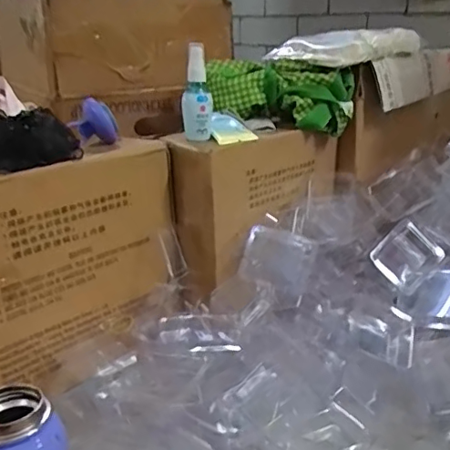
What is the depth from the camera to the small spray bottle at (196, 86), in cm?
71.6
